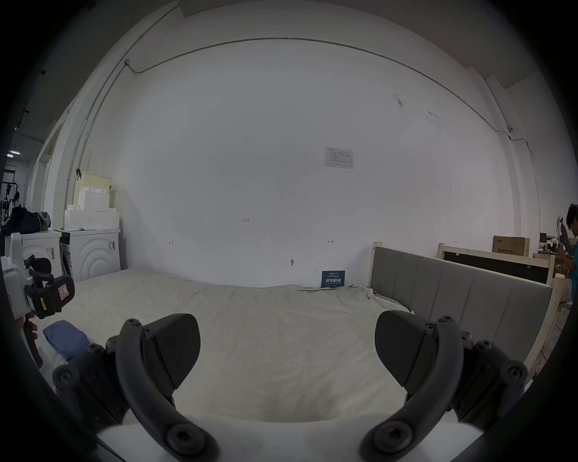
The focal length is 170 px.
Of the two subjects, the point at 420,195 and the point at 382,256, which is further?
the point at 420,195

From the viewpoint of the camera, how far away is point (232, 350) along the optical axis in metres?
0.47

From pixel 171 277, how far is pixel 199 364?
3.168ft

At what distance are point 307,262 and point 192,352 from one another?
116.9 cm

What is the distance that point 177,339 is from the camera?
2.44 inches

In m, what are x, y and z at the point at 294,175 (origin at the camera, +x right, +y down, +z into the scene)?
(0.039, -0.406, 1.194)

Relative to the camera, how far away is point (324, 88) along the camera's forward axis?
3.840ft

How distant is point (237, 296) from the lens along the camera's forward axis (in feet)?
3.09

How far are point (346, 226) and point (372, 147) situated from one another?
712 mm

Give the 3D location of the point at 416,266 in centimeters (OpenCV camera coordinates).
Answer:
(60.3, 16.8, 65.6)

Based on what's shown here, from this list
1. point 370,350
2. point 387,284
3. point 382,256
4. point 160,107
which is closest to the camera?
point 370,350

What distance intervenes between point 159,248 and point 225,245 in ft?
2.07

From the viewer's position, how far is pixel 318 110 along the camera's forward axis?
1.18 meters

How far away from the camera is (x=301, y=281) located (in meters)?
1.21

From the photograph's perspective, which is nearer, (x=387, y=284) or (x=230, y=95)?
(x=387, y=284)

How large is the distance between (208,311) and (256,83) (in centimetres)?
178.8

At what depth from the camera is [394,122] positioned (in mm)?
1200

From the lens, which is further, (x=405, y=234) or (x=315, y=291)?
(x=405, y=234)

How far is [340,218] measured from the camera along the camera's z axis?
3.983 ft

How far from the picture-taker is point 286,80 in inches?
45.55

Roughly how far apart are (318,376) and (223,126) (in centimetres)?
162.0

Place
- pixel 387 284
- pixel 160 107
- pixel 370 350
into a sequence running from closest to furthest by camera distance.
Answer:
pixel 370 350, pixel 387 284, pixel 160 107

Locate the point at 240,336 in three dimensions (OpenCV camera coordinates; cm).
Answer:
(-18.3, 39.5, 55.4)
